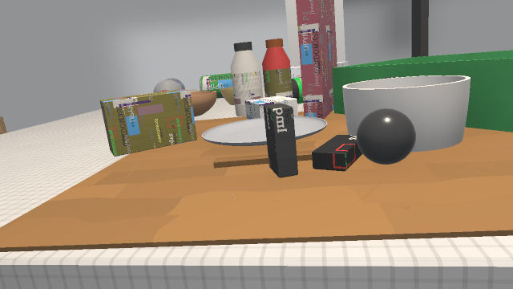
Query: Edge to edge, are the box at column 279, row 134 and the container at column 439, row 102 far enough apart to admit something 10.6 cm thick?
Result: No
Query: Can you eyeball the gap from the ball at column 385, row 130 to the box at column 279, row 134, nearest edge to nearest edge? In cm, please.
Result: 4.9
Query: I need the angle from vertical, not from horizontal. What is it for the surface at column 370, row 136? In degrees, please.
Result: 12
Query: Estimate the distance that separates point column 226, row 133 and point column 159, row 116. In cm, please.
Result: 8.4
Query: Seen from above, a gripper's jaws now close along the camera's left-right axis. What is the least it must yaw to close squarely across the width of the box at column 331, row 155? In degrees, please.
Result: 33
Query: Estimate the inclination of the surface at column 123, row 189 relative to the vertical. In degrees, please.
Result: 90
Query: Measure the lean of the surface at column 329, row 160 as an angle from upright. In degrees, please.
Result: 0
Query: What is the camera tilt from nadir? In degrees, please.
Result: 77
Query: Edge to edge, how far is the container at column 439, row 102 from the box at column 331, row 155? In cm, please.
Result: 0.5
